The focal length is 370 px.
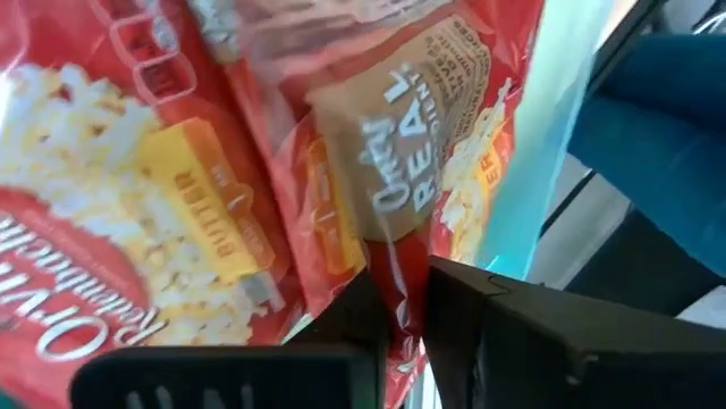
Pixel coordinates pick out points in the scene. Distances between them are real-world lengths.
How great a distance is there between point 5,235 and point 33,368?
40 mm

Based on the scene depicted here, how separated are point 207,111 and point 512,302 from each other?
0.078 m

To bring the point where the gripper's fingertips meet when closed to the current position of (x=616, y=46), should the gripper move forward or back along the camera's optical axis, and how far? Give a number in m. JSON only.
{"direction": "forward", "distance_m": 0.122}

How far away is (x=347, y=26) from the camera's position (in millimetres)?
84

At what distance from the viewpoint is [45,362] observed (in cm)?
10.1

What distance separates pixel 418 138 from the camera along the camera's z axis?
7.5 cm

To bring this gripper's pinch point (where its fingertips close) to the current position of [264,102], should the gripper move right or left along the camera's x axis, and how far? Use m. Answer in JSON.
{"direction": "left", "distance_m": 0.034}

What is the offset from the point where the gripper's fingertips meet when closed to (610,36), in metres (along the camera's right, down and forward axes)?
(0.142, -0.125, 0.116)

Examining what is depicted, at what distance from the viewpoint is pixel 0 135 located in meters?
0.076

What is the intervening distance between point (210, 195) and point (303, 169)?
2.6cm

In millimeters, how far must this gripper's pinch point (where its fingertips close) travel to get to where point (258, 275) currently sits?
43

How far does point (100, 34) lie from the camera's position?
0.242ft

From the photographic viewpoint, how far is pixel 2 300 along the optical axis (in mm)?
92

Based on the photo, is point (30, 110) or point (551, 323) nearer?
point (551, 323)

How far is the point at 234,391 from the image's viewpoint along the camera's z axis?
0.037m

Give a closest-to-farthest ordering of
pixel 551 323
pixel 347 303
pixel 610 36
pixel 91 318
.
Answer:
pixel 551 323 < pixel 347 303 < pixel 91 318 < pixel 610 36

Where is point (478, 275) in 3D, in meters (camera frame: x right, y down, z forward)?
(0.023, 0.014, 0.077)

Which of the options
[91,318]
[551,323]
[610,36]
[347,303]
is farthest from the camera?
[610,36]

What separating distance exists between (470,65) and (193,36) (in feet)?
0.218

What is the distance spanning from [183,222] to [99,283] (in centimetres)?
2.9

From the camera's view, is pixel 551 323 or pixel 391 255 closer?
pixel 551 323

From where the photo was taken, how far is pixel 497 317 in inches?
2.47

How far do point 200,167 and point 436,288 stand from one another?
6.4 centimetres

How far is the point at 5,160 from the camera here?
79mm

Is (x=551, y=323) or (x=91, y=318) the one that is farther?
(x=91, y=318)

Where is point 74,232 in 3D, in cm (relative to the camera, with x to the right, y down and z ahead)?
(-7.4, 0.6, 9.2)

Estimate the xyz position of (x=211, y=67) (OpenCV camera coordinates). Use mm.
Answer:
(-36, -32, 84)
